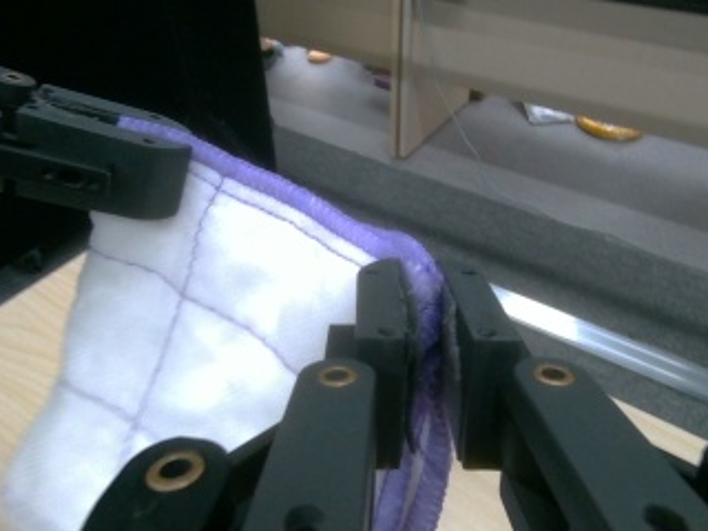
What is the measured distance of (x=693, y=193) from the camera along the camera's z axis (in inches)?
61.35

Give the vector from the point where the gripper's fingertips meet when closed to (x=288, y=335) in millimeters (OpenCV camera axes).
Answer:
(-28, 10, 4)

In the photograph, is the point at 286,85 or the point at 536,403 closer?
the point at 536,403

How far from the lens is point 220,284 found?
0.126 metres

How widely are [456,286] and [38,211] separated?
155.5 cm

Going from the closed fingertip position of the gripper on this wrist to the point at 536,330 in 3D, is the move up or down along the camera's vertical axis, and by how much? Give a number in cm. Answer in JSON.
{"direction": "down", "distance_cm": 15.9}

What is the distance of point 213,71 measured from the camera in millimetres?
1363

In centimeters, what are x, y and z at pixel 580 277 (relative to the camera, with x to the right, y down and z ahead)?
(63.5, 3.4, 132.0)

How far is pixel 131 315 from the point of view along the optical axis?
145 millimetres

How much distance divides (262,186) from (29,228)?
4.970 ft

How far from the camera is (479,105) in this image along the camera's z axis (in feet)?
6.697

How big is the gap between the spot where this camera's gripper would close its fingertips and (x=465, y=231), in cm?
141.2

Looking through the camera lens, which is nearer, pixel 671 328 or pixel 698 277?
pixel 671 328

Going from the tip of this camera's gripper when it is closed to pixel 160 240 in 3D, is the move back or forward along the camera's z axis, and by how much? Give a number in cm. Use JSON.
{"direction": "forward", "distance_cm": 2.4}

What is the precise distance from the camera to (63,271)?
53.1 cm

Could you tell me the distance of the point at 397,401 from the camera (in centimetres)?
7.7

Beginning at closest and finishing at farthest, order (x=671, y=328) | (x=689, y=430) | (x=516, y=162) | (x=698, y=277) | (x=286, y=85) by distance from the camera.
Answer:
(x=689, y=430)
(x=671, y=328)
(x=698, y=277)
(x=516, y=162)
(x=286, y=85)

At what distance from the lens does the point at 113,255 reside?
0.141 metres

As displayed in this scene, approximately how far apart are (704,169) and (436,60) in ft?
3.415

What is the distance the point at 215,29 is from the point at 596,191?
1.278 meters

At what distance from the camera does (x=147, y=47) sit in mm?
1261

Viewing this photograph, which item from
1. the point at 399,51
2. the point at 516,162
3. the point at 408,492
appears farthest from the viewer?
the point at 516,162

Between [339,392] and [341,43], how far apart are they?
178.5 centimetres

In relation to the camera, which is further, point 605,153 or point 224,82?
point 605,153

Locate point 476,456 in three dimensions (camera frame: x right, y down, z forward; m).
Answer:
(0.020, 0.031, 0.078)

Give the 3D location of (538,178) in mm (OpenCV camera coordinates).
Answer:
(645, -304, 1650)

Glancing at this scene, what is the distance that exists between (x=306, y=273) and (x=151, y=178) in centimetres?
5.5
